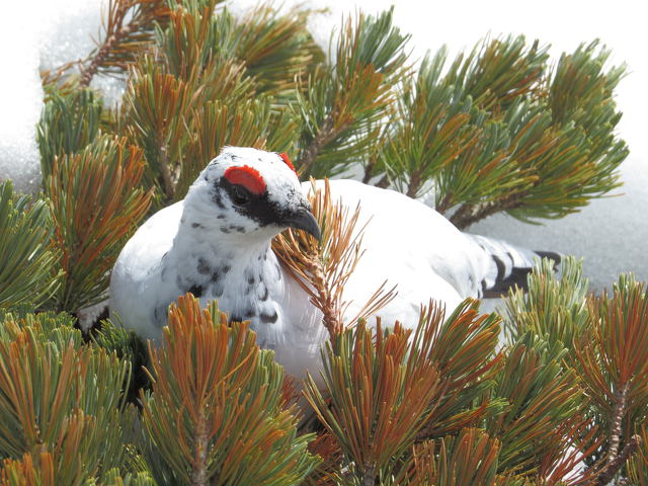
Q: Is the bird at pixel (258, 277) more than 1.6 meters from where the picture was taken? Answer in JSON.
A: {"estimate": false}
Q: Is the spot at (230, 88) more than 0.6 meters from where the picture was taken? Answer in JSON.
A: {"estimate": true}
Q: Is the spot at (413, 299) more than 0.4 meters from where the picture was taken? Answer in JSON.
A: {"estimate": true}
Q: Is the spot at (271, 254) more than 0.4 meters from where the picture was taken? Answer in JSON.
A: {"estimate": true}
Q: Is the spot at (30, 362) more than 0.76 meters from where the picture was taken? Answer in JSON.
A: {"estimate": false}
